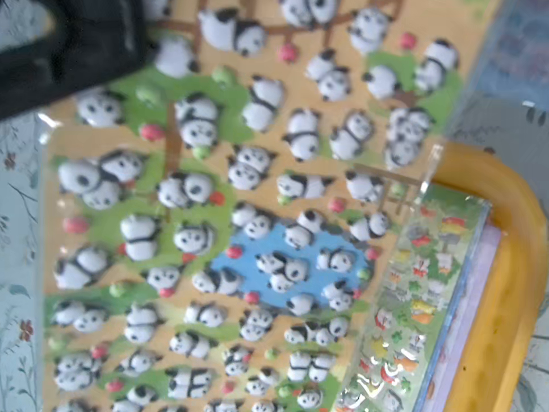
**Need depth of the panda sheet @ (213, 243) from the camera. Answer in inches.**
4.4 inches.

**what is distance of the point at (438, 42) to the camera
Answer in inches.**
3.6 inches.

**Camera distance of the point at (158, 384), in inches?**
5.1 inches.

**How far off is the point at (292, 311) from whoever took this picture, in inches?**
4.9 inches.

